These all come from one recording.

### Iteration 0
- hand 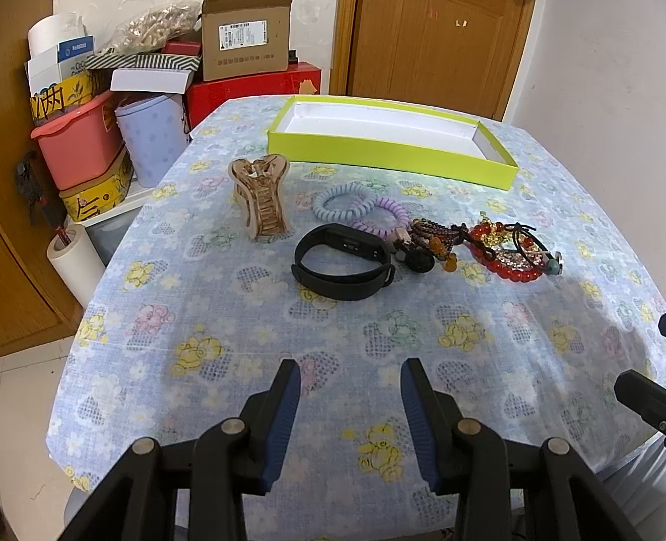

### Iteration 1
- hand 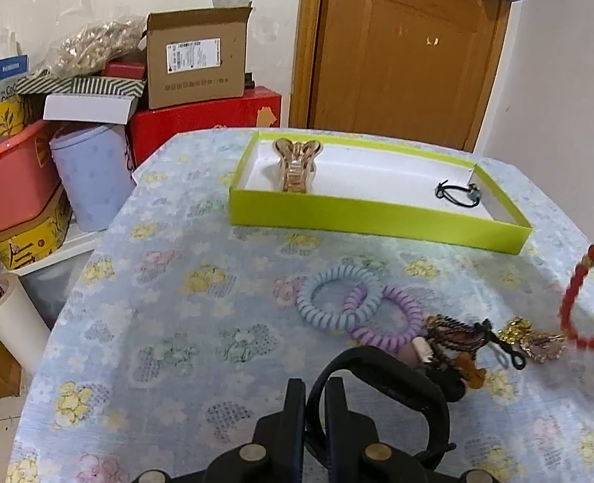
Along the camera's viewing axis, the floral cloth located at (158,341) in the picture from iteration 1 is seven inches out.
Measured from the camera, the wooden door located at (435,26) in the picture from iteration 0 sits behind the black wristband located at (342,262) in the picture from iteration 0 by twenty-five inches.

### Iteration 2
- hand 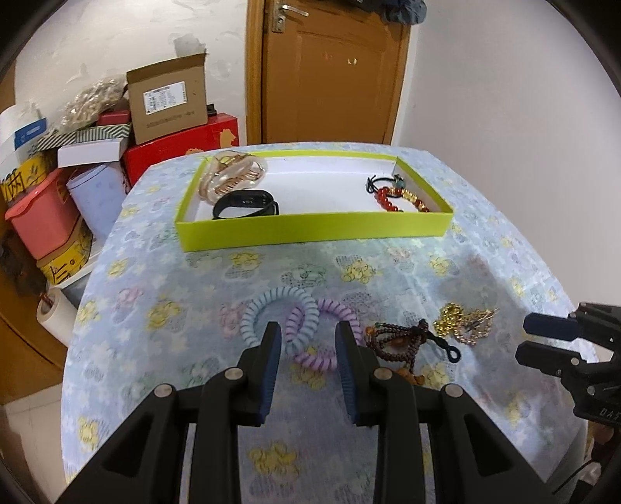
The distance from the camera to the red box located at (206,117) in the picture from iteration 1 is thirty inches.

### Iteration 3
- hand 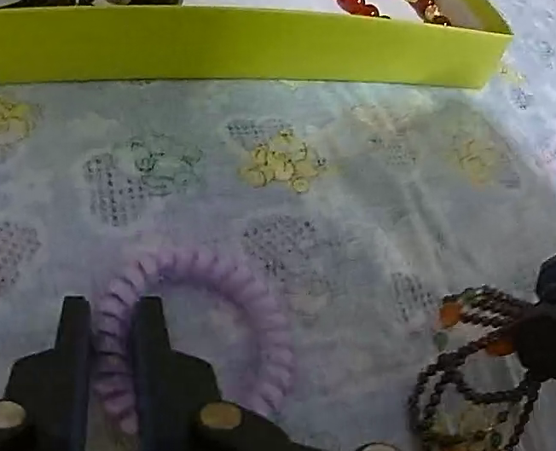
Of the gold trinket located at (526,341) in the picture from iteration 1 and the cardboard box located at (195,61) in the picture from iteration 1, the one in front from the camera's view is the gold trinket.
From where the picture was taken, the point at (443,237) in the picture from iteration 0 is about nine inches away.

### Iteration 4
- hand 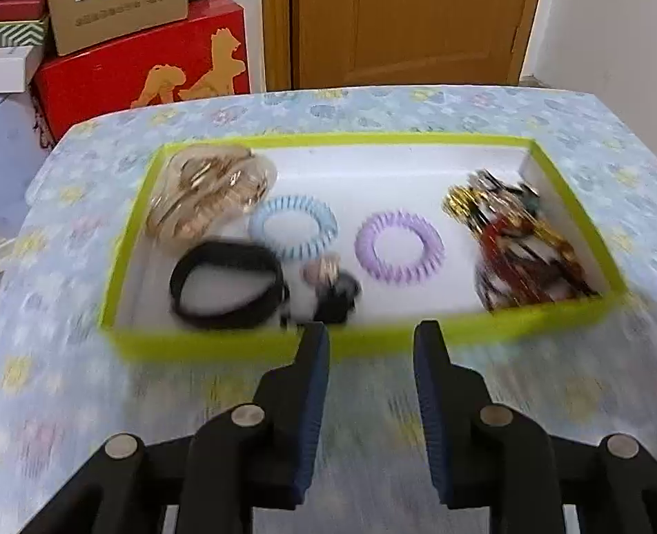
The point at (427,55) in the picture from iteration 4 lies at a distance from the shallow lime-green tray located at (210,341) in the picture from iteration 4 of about forty-four inches.
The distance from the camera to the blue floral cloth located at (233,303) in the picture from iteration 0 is seven inches.
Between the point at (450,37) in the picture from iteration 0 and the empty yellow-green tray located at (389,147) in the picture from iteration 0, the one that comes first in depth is the empty yellow-green tray located at (389,147) in the picture from iteration 0.
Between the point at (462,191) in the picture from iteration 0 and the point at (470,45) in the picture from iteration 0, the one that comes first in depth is the point at (462,191) in the picture from iteration 0.
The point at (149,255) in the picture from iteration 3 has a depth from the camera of five inches.
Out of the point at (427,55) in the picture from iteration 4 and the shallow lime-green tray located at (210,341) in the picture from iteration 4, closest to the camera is the shallow lime-green tray located at (210,341) in the picture from iteration 4.
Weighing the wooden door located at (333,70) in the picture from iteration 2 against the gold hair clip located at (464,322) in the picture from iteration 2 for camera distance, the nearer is the gold hair clip.
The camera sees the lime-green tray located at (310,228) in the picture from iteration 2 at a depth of eight inches.
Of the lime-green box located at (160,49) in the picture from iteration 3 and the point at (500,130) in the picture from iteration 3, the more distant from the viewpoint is the point at (500,130) in the picture from iteration 3.
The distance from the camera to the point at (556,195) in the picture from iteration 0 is thirteen inches.
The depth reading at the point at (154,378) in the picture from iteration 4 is eight inches.
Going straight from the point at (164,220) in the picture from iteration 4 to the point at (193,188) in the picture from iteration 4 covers one inch.
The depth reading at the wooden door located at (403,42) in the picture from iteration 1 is thirty-seven inches.
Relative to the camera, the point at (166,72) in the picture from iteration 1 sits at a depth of twenty-six inches.
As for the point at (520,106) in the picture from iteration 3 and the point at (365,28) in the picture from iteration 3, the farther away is the point at (520,106) in the picture from iteration 3.
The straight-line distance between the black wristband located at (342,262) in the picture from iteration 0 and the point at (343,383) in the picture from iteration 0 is four inches.
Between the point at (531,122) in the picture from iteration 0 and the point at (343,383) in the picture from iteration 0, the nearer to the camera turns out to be the point at (343,383) in the picture from iteration 0.
